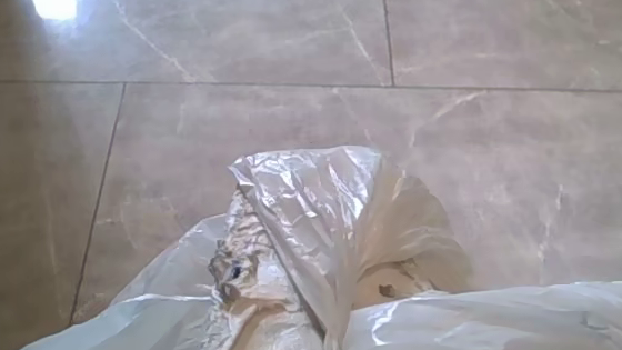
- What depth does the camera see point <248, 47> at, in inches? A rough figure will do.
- 45 inches
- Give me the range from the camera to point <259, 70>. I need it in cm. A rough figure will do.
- 112 centimetres
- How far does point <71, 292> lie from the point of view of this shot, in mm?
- 838 millimetres
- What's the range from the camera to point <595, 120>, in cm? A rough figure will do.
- 107 centimetres
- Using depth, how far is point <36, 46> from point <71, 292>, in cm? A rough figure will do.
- 49 centimetres
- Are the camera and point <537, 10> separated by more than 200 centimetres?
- No
